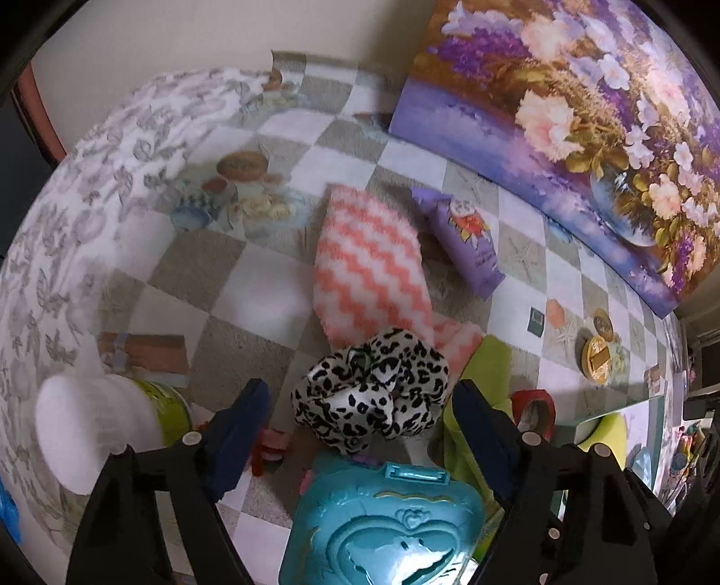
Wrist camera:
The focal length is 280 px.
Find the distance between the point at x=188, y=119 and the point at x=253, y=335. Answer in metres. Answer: Around 0.289m, point to point.
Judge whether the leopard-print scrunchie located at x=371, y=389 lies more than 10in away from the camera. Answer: no
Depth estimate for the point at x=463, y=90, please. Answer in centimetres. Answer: Around 19.0cm.
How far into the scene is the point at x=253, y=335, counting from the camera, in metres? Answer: Close to 0.174m.
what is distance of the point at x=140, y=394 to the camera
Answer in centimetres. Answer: That's 9.7cm.
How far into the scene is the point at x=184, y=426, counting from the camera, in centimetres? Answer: It's 12.6cm away.
